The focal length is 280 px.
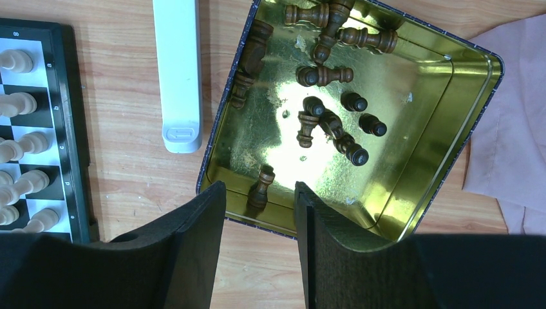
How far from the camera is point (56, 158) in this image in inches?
8.80

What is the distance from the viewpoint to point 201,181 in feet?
0.653

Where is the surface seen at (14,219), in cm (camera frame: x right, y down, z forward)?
(-21.6, 5.6, 23.2)

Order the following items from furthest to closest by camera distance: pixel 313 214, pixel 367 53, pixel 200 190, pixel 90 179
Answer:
pixel 90 179, pixel 367 53, pixel 200 190, pixel 313 214

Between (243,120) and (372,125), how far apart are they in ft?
0.344

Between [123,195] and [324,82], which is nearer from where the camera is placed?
[324,82]

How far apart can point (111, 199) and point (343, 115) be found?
0.222 metres

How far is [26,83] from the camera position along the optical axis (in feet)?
0.677

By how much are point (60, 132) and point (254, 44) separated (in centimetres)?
16.8

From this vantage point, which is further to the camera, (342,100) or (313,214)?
(342,100)

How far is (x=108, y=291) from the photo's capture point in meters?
0.047

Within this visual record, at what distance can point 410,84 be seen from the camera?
9.08 inches

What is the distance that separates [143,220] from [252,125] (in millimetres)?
138

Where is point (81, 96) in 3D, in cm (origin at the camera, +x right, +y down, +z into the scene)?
(-15.5, -4.6, 22.4)

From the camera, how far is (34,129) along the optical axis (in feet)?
0.709

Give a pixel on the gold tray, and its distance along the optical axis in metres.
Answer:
(412, 129), 0.242 metres

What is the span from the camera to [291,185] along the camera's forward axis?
0.255 m

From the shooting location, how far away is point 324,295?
0.067m
